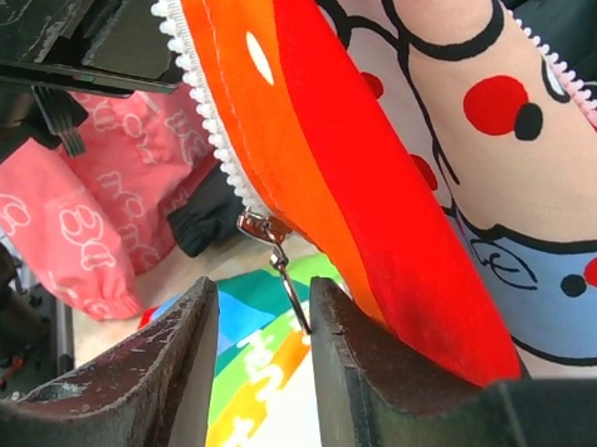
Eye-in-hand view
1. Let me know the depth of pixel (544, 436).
3.3 cm
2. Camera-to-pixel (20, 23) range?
11.6 cm
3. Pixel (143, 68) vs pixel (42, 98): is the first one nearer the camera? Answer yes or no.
yes
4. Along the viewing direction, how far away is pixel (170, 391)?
8.3 cm
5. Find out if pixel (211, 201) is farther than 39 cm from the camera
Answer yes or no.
yes
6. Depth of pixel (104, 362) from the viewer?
8.7 cm
